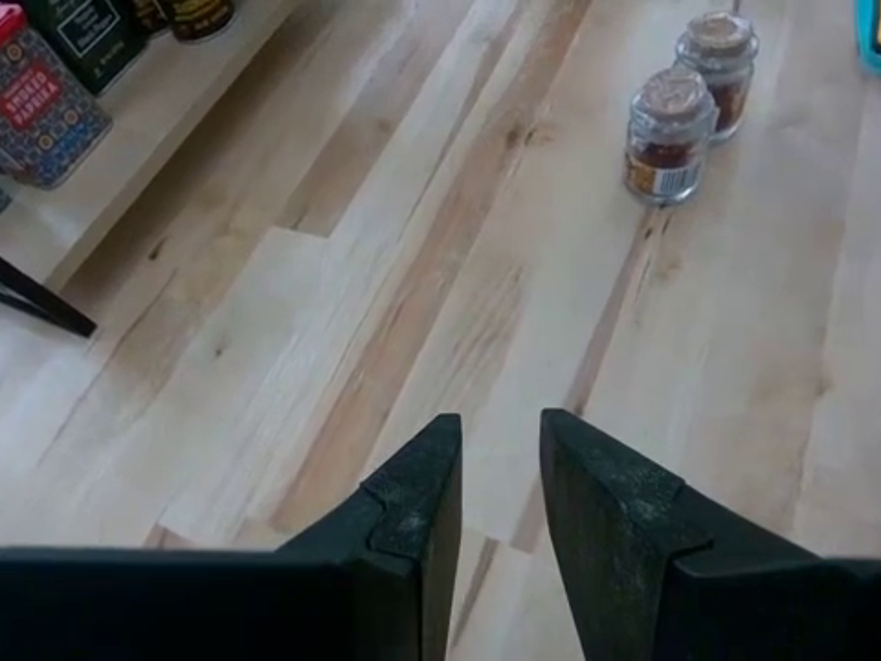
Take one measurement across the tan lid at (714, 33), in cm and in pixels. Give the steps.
True size ~ 3.0 cm
Edges: (689, 33), (753, 33)
Size in pixels = 753 - 689 = 64 px
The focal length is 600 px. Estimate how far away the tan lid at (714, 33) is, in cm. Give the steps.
Depth = focal length * true size / size in pixels = 600 * 3.0 / 64 = 28.1 cm
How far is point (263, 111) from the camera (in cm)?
44.0
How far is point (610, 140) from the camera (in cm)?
35.5
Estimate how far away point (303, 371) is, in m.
0.317
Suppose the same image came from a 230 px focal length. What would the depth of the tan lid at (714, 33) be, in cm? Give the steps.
Depth = focal length * true size / size in pixels = 230 * 3.0 / 64 = 10.8 cm
